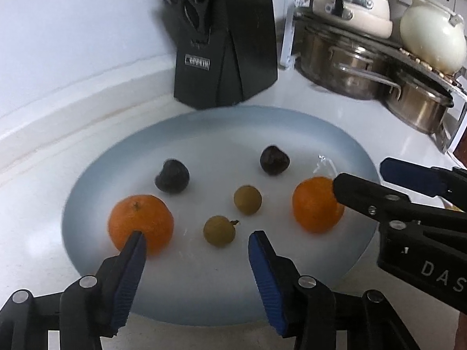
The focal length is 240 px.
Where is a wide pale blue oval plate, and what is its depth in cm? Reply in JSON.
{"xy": [196, 282], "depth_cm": 15.6}
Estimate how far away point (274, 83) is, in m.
0.407
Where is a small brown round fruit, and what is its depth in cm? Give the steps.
Location: (247, 199)
Edges: (238, 209), (257, 190)
Apparent size = sqrt((257 - 238)**2 + (209 - 190)**2) = 27 px
Physical size ~ 2.2 cm
Depth = focal length * physical size / apparent size = 240 * 2.2 / 27 = 19.6 cm
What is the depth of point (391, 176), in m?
0.138
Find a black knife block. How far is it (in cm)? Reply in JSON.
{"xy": [229, 69], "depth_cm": 28.2}
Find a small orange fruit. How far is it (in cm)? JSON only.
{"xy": [317, 210], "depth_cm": 16.7}
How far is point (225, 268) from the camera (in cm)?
16.4
